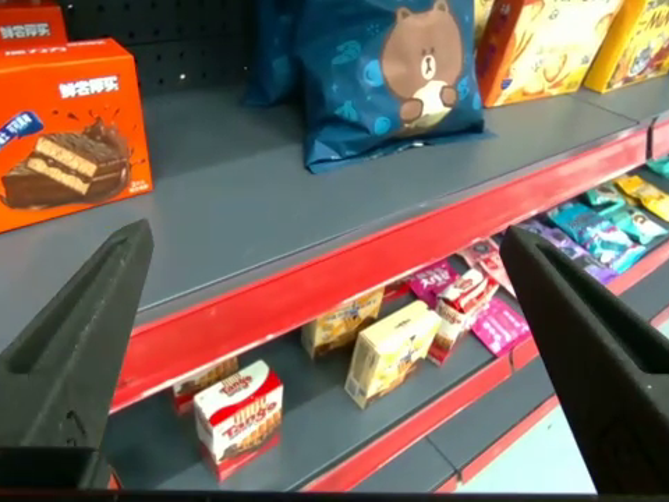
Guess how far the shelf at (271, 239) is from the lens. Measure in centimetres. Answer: 31.6 centimetres.
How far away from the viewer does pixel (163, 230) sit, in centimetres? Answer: 31.3 centimetres.
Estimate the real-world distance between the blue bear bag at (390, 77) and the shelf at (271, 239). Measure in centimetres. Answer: 17.8 centimetres.
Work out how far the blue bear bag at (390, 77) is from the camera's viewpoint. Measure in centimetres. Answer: 38.7 centimetres.
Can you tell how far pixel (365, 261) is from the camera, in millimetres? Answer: 347 millimetres.
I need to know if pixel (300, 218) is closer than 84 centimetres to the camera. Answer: Yes.
